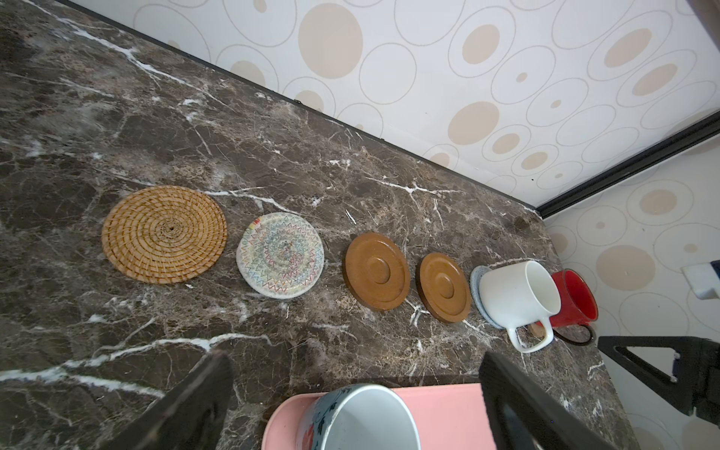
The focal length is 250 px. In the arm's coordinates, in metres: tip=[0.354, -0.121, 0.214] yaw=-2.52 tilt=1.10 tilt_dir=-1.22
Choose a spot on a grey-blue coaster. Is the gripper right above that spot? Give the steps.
Grey-blue coaster: at (477, 282)
Spot straight below the gripper: (255, 390)
Gap right in the image ≈ 0.359 m
Gap up in the image ≈ 0.160 m
Image right, in the arm's axes = (cos(yaw), sin(yaw)) = (cos(-2.52), sin(-2.52)) = (-0.813, -0.582)
Image up, in the arm's axes = (-sin(yaw), cos(yaw)) = (0.582, -0.813)
Move = gap right · image right + gap up · image up = 0.359 · (-0.813, -0.582) + 0.160 · (0.582, -0.813) = (-0.199, -0.339) m
Target = tip + move = (0.354, -0.121) + (-0.199, -0.339) = (0.155, -0.460) m
Distance to move = √((-0.199)² + (-0.339)²) = 0.393 m
Lined up (within 0.02 m)? 0.393 ≥ 0.02, so no
